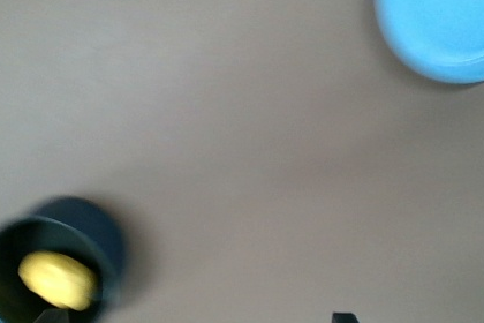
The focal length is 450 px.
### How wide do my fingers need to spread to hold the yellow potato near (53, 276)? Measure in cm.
6.1 cm

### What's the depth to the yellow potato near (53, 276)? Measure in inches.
21.8 in

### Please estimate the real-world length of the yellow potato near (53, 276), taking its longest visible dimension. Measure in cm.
10.1 cm

